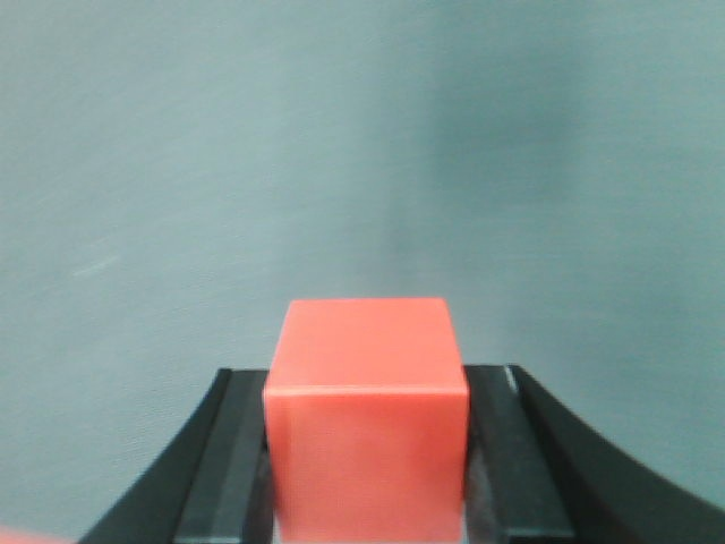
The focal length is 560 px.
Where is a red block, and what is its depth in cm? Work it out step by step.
Pixel: (366, 390)
Edges: (266, 419), (467, 419)
Span in the image = 467 - 266 = 201 px
Real span: about 3.3 cm
Distance from the camera = focal length * real span / span in the image = 560 * 3.3 / 201 = 9.2 cm
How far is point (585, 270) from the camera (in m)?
0.25
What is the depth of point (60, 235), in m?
0.29
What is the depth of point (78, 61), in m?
0.29
